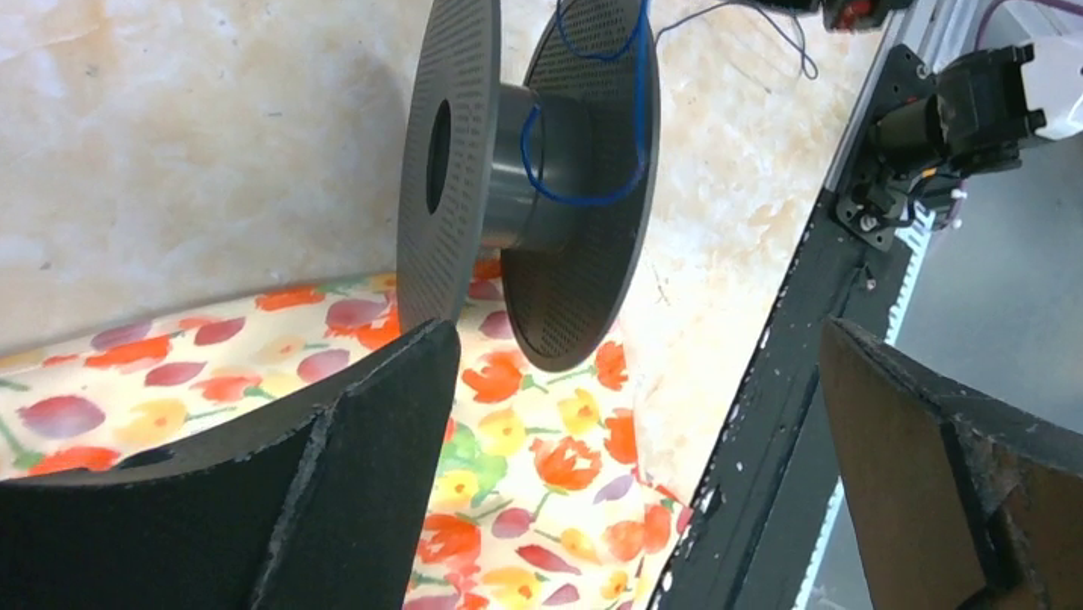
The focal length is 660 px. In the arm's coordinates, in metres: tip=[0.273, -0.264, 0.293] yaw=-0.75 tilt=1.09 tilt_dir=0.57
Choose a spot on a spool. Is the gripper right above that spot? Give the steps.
Spool: pixel (472, 205)
Going straight down, the gripper lands at: (438, 347)
Offset right in the image ≈ -0.020 m (as if seen from straight overhead; perspective puts the point's pixel right of the landing spot)
Offset up in the image ≈ 0.047 m
Image right, in the arm's axes = (cos(yaw), sin(yaw)) = (cos(-0.75), sin(-0.75)) = (0.732, -0.682)
Image up, in the arm's axes = (-sin(yaw), cos(yaw)) = (0.682, 0.732)
Move = offset right · image right + offset up · image up = -0.020 · (0.732, -0.682) + 0.047 · (0.682, 0.732) = (0.017, 0.048) m
Goal = tip + move = (0.273, -0.264) + (0.017, 0.048) = (0.290, -0.216) m
Length of the move = √(0.017² + 0.048²) = 0.051 m
Lined up (within 0.02 m)? 0.051 ≥ 0.02, so no
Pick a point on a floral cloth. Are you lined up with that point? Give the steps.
Floral cloth: pixel (548, 522)
Going straight down, the gripper lands at: (438, 347)
Offset right in the image ≈ 0.068 m
Offset up in the image ≈ -0.106 m
Image right, in the arm's axes = (cos(yaw), sin(yaw)) = (cos(-0.75), sin(-0.75)) = (0.732, -0.682)
Image up, in the arm's axes = (-sin(yaw), cos(yaw)) = (0.682, 0.732)
Move = offset right · image right + offset up · image up = 0.068 · (0.732, -0.682) + (-0.106) · (0.682, 0.732) = (-0.023, -0.124) m
Goal = tip + move = (0.273, -0.264) + (-0.023, -0.124) = (0.250, -0.388) m
Length of the move = √((-0.023)² + (-0.124)²) = 0.126 m
Lined up (within 0.02 m)? 0.126 ≥ 0.02, so no
